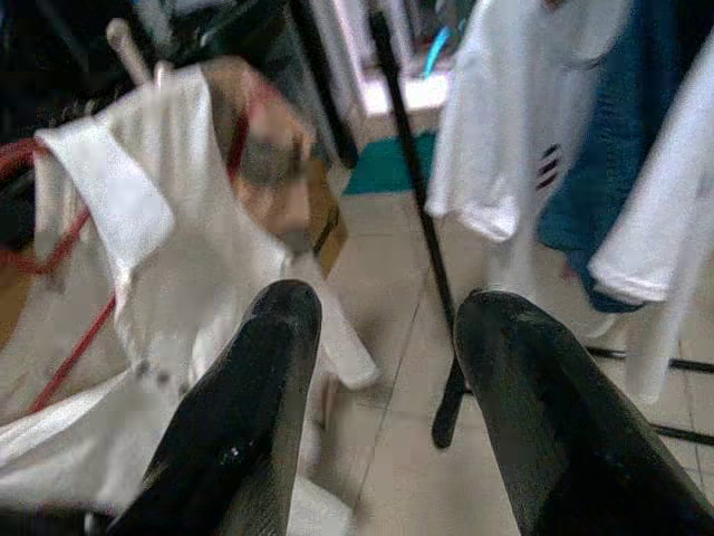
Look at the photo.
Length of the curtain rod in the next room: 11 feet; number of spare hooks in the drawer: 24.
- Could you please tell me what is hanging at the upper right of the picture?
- Clothes
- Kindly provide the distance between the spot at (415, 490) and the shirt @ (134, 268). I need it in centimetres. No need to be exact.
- 69 cm
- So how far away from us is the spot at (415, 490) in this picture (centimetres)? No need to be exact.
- 81 cm
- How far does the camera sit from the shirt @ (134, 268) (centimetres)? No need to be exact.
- 32 cm
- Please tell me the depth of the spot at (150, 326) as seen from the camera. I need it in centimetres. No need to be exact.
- 36 cm
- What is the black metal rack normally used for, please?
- Hanging clothes
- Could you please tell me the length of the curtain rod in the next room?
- The curtain rod in the next room is 11 feet long.
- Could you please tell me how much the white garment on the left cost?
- The photo can't show its price.
